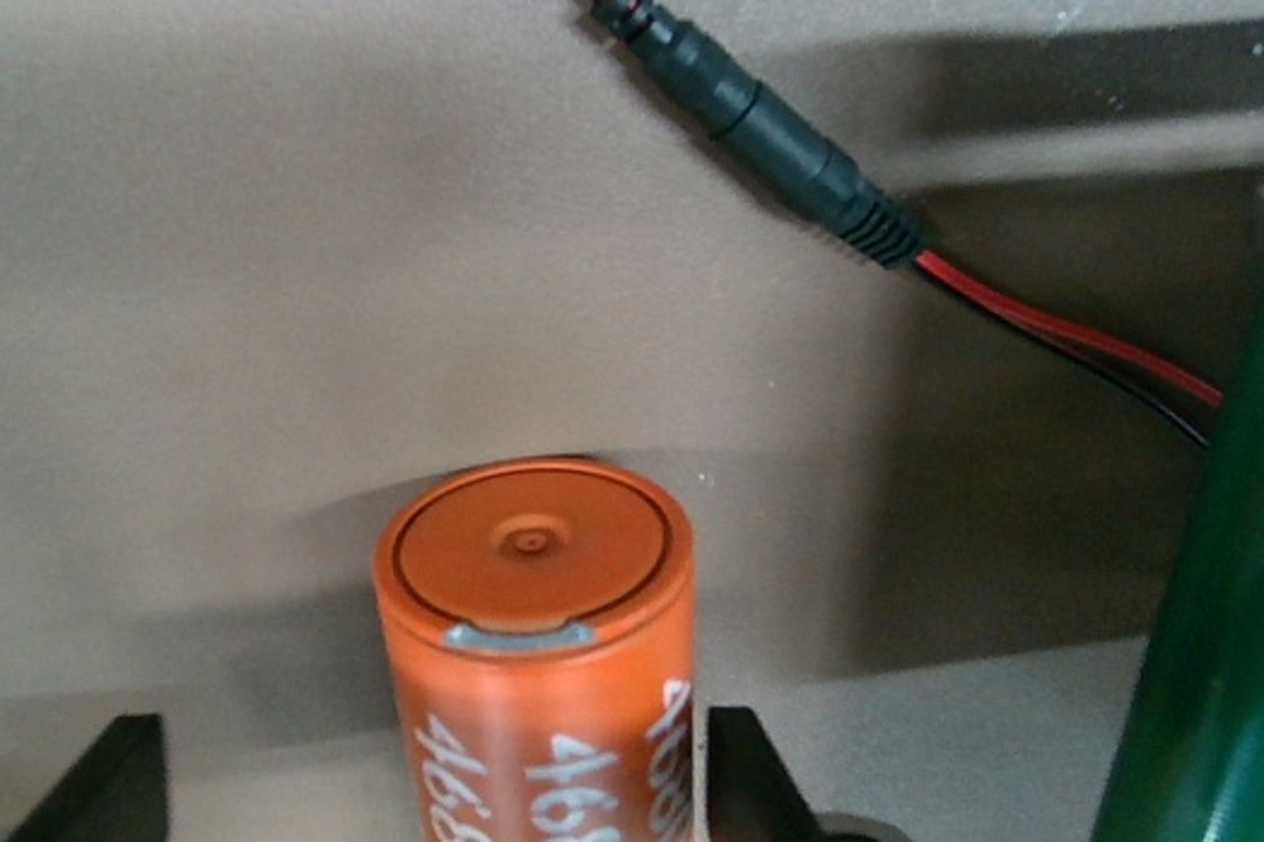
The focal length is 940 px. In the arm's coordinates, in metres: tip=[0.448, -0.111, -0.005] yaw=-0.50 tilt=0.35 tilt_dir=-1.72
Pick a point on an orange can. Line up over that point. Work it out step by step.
Orange can: pixel (531, 580)
Spot straight below the gripper: (440, 733)
Gap right in the image ~ 0.013 m
Gap up in the image ~ 0.048 m
Image right, in the arm's axes = (cos(yaw), sin(yaw)) = (cos(-0.50), sin(-0.50)) = (0.878, -0.479)
Image up, in the arm's axes = (-sin(yaw), cos(yaw)) = (0.479, 0.878)
Move = gap right * image right + gap up * image up = 0.013 * (0.878, -0.479) + 0.048 * (0.479, 0.878) = (0.034, 0.036) m
Goal = tip + move = (0.448, -0.111) + (0.034, 0.036) = (0.482, -0.075) m
Length of the move = sqrt(0.034**2 + 0.036**2) = 0.050 m
Lined up before the move (within 0.02 m)? 0.050 >= 0.02, so no
